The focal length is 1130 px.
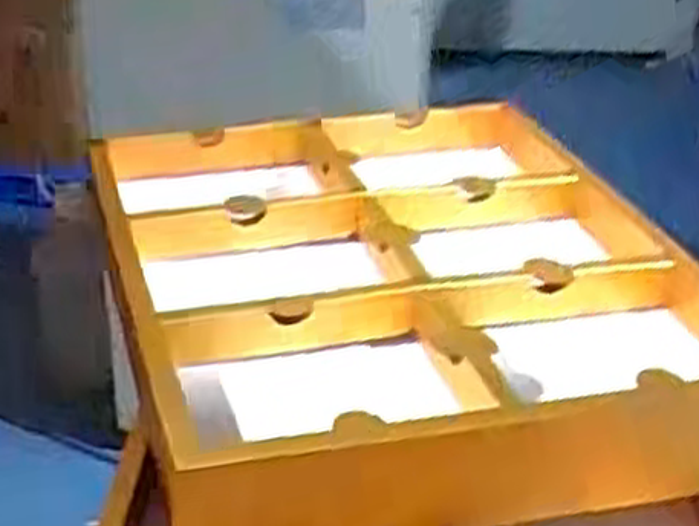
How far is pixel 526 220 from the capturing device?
2.905ft

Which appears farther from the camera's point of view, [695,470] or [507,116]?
[507,116]

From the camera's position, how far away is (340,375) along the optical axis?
0.746 m

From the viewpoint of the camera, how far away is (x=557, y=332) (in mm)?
777

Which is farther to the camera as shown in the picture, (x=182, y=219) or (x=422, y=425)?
(x=182, y=219)

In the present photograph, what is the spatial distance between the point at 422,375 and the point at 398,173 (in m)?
0.252

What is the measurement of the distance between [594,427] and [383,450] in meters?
0.126

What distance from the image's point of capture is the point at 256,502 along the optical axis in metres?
0.598

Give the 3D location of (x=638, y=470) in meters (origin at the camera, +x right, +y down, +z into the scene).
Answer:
(0.167, 0.120, 0.661)

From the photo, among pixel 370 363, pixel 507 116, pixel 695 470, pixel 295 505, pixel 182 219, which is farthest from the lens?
pixel 507 116

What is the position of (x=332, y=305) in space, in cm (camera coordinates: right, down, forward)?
(-1.1, 2.7, 72.5)

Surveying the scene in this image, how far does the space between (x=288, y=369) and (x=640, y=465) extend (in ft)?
0.741

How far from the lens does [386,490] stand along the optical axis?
61.2cm

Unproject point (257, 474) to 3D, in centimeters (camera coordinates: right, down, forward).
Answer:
(-4.8, 11.2, 58.9)

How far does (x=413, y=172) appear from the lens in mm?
963

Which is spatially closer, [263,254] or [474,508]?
[474,508]

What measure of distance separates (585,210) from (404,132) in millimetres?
172

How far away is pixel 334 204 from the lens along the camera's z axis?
2.804 ft

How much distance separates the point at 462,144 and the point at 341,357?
0.338m

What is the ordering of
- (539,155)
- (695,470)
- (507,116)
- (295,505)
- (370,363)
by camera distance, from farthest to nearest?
(507,116), (539,155), (370,363), (695,470), (295,505)

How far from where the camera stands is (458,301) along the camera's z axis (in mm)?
755

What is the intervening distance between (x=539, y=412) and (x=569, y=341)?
16.2 cm

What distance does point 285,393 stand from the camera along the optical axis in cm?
74.2
